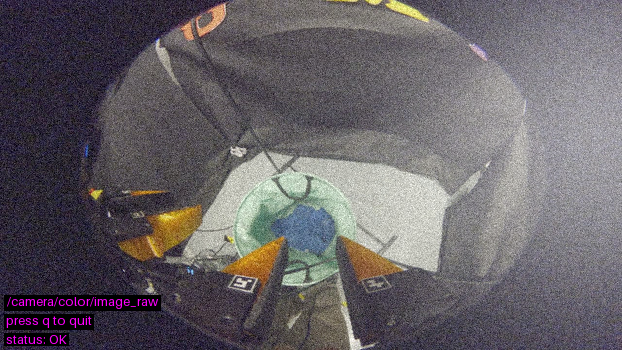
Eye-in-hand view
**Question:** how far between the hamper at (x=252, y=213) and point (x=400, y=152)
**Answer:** about 88.3 centimetres

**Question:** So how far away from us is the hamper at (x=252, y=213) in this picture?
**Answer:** about 55.0 centimetres

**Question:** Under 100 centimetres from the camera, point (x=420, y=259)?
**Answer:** yes

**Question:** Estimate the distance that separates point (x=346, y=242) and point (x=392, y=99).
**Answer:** about 72.1 centimetres

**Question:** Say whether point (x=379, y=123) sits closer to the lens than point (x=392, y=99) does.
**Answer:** no

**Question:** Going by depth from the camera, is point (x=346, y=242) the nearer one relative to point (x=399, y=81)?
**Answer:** yes

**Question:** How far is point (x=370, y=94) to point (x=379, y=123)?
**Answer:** about 21.2 centimetres

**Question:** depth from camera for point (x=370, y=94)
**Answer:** about 55.3 centimetres

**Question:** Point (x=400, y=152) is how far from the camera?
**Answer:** about 83.7 centimetres

